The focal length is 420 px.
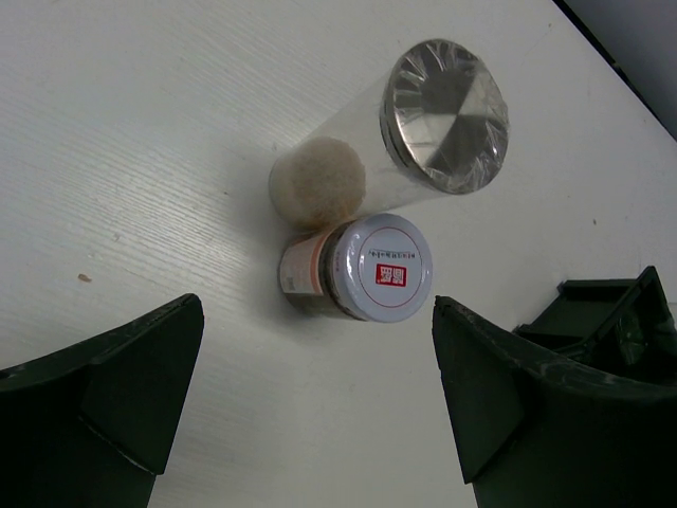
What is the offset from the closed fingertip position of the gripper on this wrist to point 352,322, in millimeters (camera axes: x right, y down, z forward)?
(23, 33, 175)

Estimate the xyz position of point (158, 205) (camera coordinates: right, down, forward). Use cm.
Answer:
(-11.0, -3.3, 26.4)

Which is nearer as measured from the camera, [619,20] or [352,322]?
[352,322]

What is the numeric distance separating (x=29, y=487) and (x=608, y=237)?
592 millimetres

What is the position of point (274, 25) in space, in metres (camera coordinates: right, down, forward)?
(-0.042, -0.176, 0.312)

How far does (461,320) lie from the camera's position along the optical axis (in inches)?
4.58

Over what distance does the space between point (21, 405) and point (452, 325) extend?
0.340 feet

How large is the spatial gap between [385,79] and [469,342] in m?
0.117

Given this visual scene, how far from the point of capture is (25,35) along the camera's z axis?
0.777 feet

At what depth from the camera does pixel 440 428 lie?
0.358 meters

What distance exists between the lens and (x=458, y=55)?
18.5cm

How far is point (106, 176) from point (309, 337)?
17.1 cm

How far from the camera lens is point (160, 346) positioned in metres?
0.113

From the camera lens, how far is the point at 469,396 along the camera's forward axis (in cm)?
10.9

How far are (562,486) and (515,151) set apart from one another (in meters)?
0.425

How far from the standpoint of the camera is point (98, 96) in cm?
25.2

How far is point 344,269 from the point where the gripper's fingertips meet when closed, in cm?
7.0

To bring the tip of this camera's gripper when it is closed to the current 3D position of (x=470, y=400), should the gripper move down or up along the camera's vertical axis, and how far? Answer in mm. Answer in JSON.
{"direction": "down", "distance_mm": 21}

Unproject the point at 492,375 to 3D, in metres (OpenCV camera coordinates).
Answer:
(0.036, 0.026, 0.093)

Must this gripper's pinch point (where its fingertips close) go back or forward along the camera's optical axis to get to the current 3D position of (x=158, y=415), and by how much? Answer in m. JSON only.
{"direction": "back", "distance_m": 0.037}

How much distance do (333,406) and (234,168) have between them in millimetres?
188

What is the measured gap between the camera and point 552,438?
0.224 ft

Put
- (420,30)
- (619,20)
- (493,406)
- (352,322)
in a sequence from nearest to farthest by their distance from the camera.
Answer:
1. (493,406)
2. (352,322)
3. (420,30)
4. (619,20)

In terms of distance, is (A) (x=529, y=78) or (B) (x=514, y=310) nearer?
(B) (x=514, y=310)

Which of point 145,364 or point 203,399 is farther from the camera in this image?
point 203,399

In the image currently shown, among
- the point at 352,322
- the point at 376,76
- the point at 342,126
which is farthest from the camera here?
the point at 376,76

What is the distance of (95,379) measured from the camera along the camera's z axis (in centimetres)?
8.3
